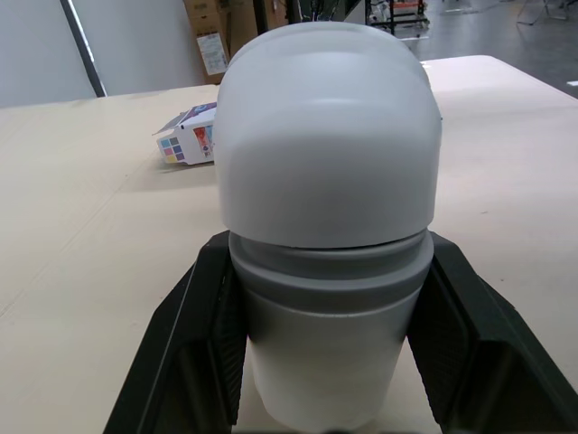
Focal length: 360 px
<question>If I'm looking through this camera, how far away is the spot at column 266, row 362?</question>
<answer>Looks like 8.3 cm.</answer>
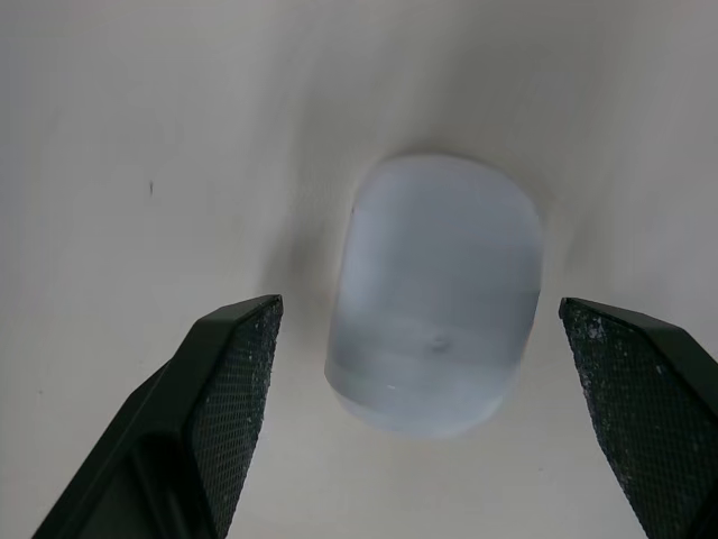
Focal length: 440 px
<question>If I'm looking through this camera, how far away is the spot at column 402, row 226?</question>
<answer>Looks like 8.8 cm.</answer>
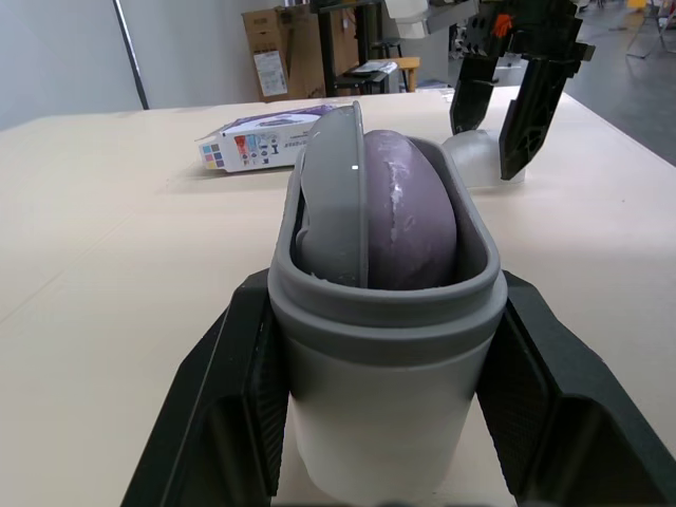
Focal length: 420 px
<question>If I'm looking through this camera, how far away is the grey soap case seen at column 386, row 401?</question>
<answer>Looks like 7.0 cm.</answer>
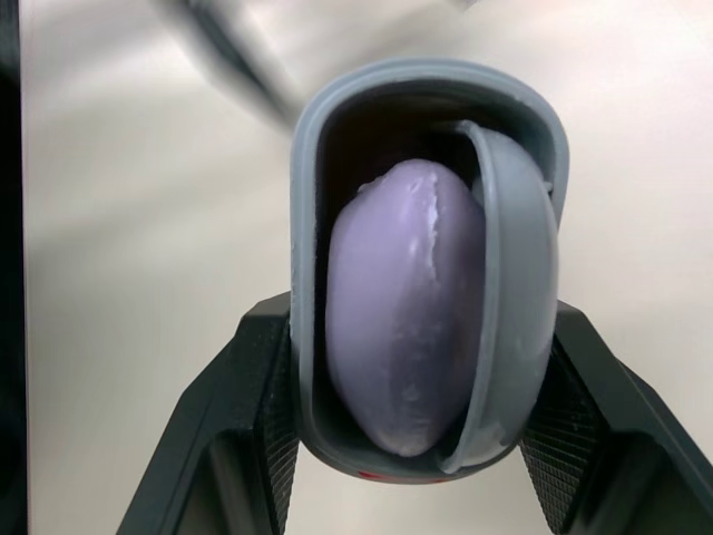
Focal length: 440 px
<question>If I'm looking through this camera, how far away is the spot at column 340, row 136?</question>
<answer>Looks like 6.7 cm.</answer>
